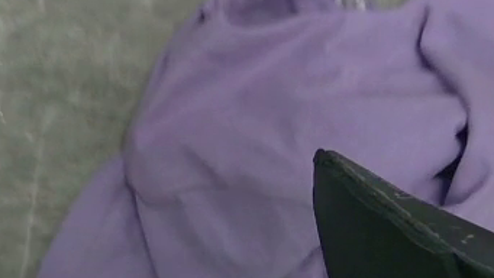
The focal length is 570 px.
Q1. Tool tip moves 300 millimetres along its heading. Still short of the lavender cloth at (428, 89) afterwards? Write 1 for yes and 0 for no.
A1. 0

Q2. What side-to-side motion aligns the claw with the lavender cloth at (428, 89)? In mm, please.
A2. From here, 156 millimetres to the right.

